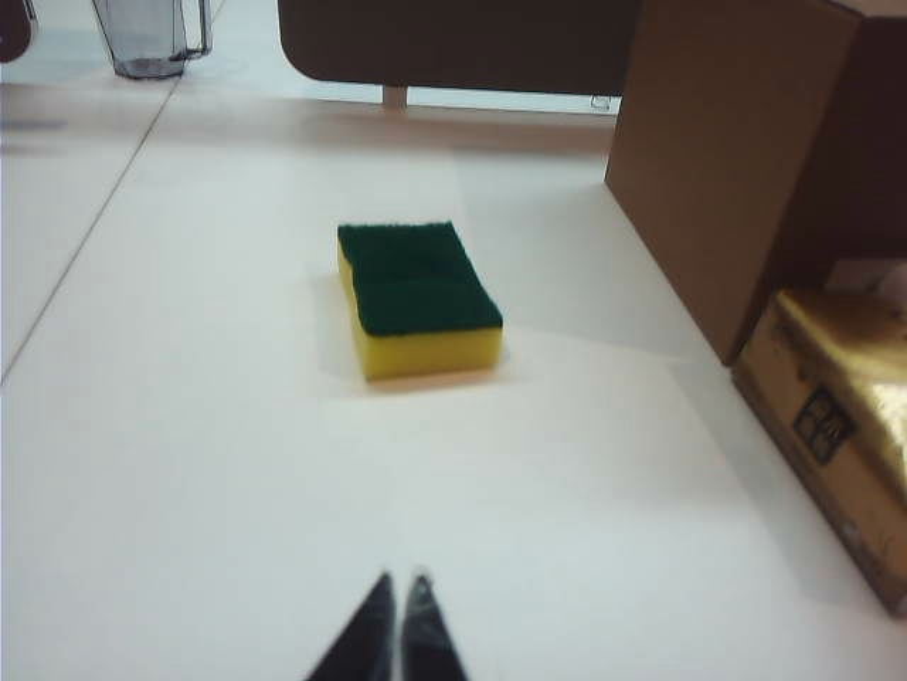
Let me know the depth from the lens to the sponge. 0.311 metres
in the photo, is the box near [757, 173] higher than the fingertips yes
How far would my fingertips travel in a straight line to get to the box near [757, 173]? 0.294 metres
